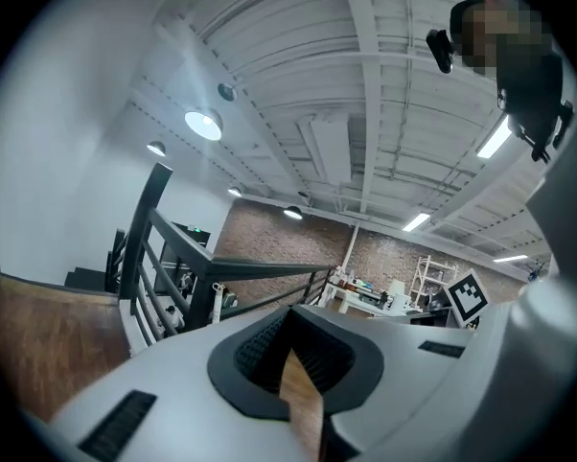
(1) From the camera's point of view, is the spot at pixel (x=341, y=173) or the spot at pixel (x=384, y=210) farther away?
a: the spot at pixel (x=384, y=210)
b: the spot at pixel (x=341, y=173)
Solution: a
(2) Tell me how far into the scene the spot at pixel (x=270, y=183) sits, measured from the camera.
a: 5.6m
b: 21.7m
c: 2.8m
d: 11.0m
Solution: a
(3) What's the range from the camera to the spot at pixel (x=180, y=216)?
a: 4.9m
b: 2.3m
c: 1.0m
d: 0.5m
Solution: a
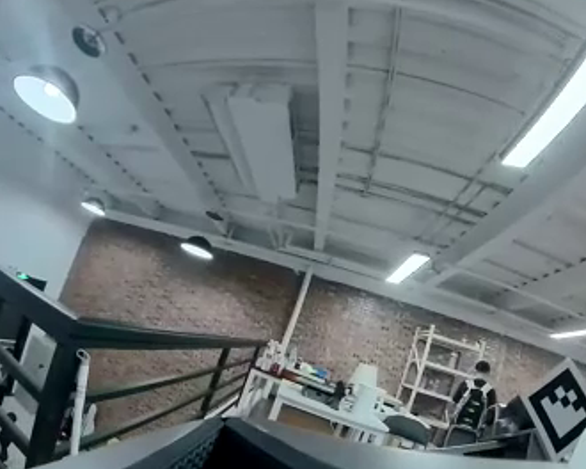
(4) From the camera's point of view, is the spot at pixel (x=288, y=89) or the spot at pixel (x=114, y=249) farther away?
a: the spot at pixel (x=114, y=249)
b: the spot at pixel (x=288, y=89)
Solution: a
(5) Tell me how far into the scene the spot at pixel (x=418, y=238) sits, measured from the camera.
a: 4.1m
b: 2.5m
c: 1.5m
d: 6.7m
Solution: a
(6) What's the range from the camera to the spot at pixel (x=141, y=286)?
a: 2.4m
b: 1.1m
c: 5.3m
d: 0.5m
Solution: c
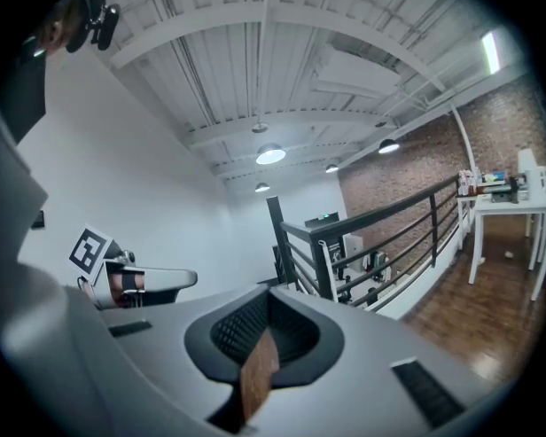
(7) From the camera's point of view, is the spot at pixel (x=229, y=168) or the spot at pixel (x=169, y=192) farther away?
a: the spot at pixel (x=229, y=168)
b: the spot at pixel (x=169, y=192)
Solution: a
(8) Tell me how far into the scene the spot at pixel (x=376, y=199) sits, measured from the camera.
a: 0.7m
b: 2.5m
c: 4.8m
d: 1.3m
Solution: c
(9) What's the range from the camera to the spot at pixel (x=372, y=167)?
a: 16.8m
b: 8.8m
c: 4.6m
Solution: c
